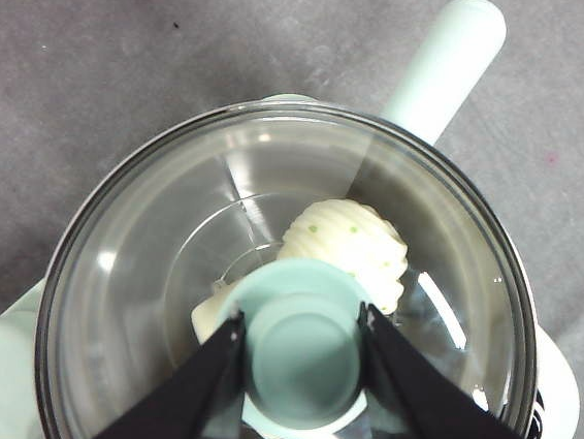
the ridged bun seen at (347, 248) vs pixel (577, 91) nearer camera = ridged bun seen at (347, 248)
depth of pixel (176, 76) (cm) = 31.5
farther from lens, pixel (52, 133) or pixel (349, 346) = pixel (52, 133)
